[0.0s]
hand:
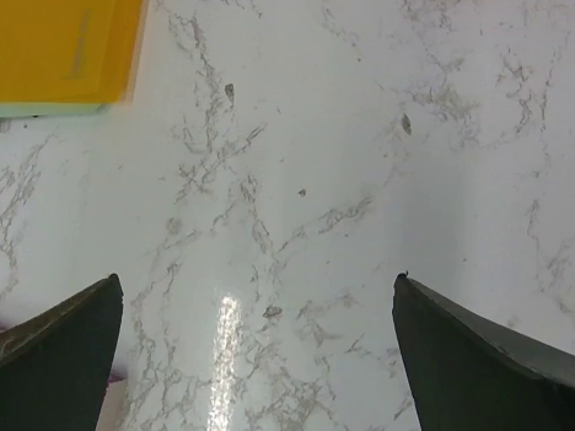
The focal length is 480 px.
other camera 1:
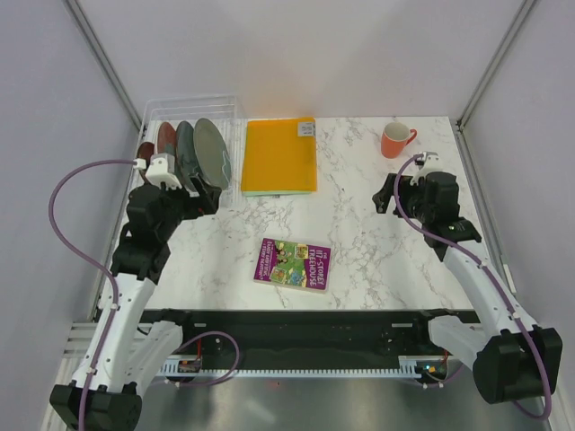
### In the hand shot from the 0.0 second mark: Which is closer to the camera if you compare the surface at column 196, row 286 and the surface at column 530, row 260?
surface at column 530, row 260

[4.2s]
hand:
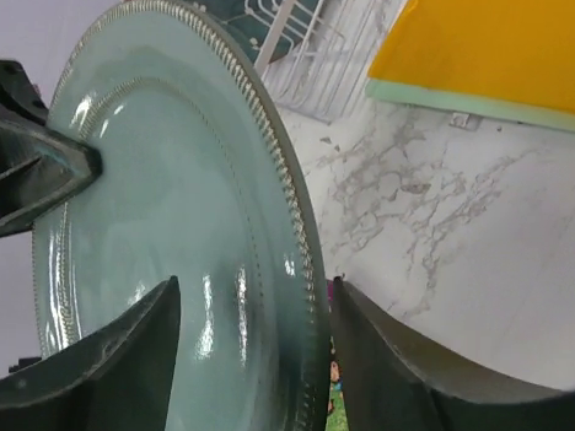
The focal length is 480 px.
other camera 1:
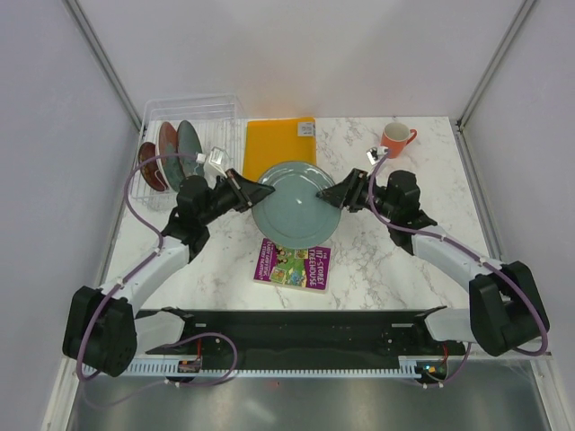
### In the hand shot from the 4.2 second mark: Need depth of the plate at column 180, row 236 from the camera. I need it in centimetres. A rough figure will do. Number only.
18

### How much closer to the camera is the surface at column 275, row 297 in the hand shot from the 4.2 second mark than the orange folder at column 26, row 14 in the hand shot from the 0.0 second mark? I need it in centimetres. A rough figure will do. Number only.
26

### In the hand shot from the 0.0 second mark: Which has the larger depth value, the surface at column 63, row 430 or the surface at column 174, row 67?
surface at column 174, row 67

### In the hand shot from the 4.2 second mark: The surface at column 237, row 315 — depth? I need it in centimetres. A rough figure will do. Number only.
15

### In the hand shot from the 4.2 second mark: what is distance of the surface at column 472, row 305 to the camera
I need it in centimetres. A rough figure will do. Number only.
31

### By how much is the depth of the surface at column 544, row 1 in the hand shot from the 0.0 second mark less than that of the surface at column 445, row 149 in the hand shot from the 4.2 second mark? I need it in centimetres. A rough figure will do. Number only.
6

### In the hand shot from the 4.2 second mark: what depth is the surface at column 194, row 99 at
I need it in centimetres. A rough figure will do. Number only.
15

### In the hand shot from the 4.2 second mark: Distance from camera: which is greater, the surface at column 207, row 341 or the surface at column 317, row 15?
surface at column 317, row 15

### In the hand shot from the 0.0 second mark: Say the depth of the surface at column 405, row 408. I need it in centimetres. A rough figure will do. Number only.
29

